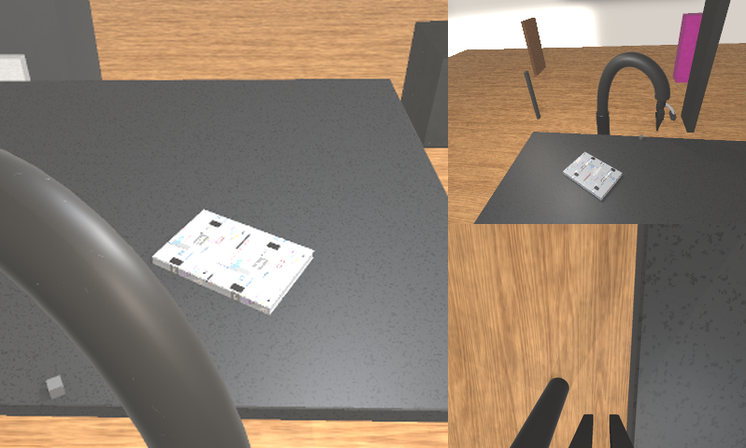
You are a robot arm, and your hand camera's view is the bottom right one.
How far off is the spot at (551, 245) from whoever took this picture (millimeters)?
Answer:
~693 mm
How far off is the spot at (621, 395) from whoever took this picture (millimeters)?
Answer:
~815 mm
How far off is the spot at (712, 303) from whoever took this picture (millimeters)?
Answer:
~118 mm
How far off is the spot at (487, 416) from whoever took this picture (millimeters)?
Answer:
~861 mm
How far off is the spot at (738, 354) from whoever took this picture (millimeters)?
Answer:
~125 mm
